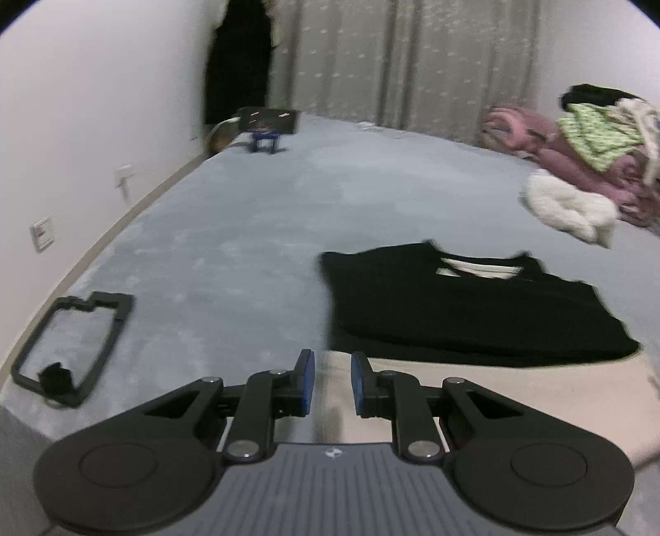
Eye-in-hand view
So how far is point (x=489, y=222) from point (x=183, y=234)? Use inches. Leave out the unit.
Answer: 19.7
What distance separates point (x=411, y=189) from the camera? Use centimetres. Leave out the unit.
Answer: 58.9
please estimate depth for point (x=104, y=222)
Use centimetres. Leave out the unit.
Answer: 101.4
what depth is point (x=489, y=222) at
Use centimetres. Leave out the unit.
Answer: 50.6
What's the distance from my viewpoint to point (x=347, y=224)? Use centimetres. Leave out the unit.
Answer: 41.7
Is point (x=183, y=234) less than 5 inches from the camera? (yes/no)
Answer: no
